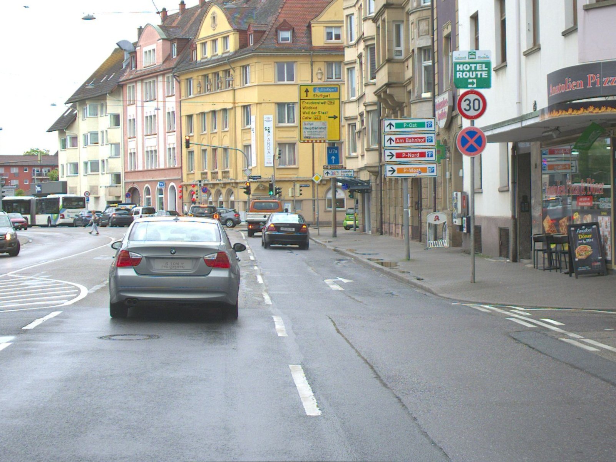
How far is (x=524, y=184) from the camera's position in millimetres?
33768

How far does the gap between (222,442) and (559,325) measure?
976 cm

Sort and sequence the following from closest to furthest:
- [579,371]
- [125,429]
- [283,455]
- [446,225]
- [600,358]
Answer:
1. [283,455]
2. [125,429]
3. [579,371]
4. [600,358]
5. [446,225]

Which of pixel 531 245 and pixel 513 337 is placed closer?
pixel 513 337

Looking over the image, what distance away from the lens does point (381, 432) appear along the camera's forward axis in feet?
29.5

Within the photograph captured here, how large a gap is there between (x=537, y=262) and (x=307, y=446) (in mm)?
24549

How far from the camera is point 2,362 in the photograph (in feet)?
42.3

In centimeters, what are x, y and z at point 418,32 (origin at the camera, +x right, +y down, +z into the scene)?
(462, -821, 5513)

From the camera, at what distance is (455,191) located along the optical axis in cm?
4603

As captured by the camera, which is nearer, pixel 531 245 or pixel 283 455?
pixel 283 455

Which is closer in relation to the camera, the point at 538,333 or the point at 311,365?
the point at 311,365

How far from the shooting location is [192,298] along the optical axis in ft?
54.6

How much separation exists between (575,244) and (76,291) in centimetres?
1123

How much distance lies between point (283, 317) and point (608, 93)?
8290 mm

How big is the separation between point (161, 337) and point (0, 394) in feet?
15.4

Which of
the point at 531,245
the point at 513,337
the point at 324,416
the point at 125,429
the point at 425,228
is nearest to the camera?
the point at 125,429

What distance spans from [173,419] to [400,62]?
4695 centimetres

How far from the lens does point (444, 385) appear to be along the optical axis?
11.4 meters

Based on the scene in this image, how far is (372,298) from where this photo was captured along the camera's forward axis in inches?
896

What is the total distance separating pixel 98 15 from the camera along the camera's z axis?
150 feet

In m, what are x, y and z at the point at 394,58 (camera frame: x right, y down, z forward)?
(3.77, -7.45, 57.44)

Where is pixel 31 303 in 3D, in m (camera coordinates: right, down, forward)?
(-4.27, 1.11, 20.31)

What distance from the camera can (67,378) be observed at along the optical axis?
11524 millimetres
